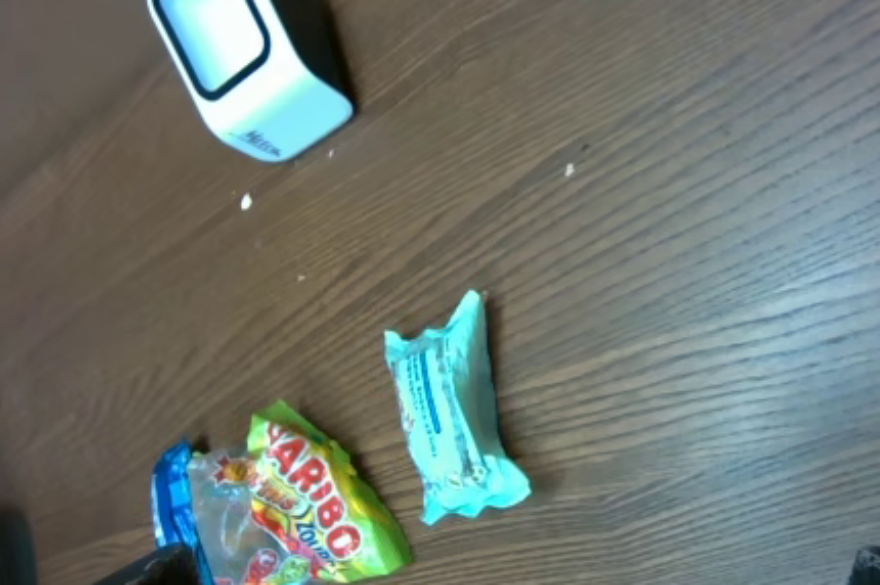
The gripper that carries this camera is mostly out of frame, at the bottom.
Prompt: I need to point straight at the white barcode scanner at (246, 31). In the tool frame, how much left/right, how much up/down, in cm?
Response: 17.3 to the left / 7.5 up

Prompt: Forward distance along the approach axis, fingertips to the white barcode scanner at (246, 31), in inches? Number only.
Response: 14.9

